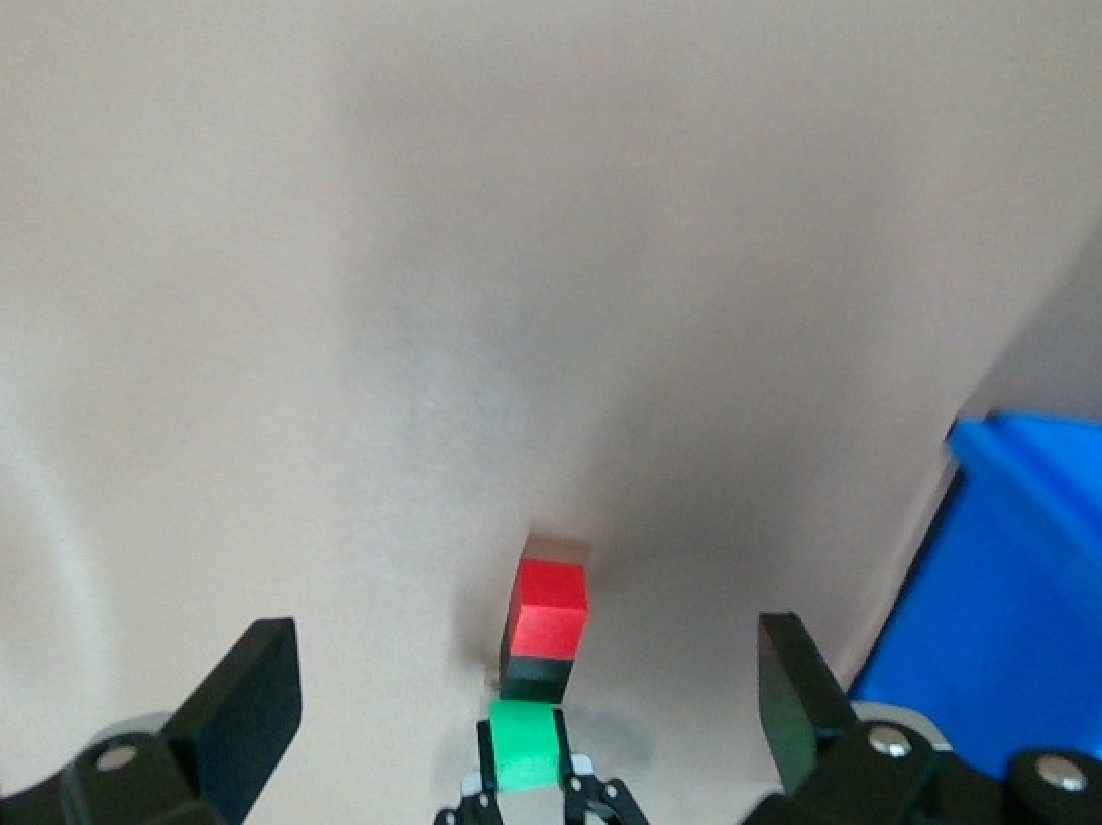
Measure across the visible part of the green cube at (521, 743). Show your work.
Real size ~ 3.4 cm
Opposite edges: (495, 747), (557, 740)
Size in pixels = sqrt((557 - 495)**2 + (747 - 740)**2) = 62 px
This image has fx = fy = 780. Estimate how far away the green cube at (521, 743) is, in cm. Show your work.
Depth = focal length * real size / size in pixels = 780 * 3.4 / 62 = 42.8 cm
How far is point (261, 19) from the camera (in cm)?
30.1
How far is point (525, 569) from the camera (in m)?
0.429
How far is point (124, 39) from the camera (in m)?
0.300
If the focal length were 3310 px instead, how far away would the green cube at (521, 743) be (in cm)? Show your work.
Depth = focal length * real size / size in pixels = 3310 * 3.4 / 62 = 181.5 cm
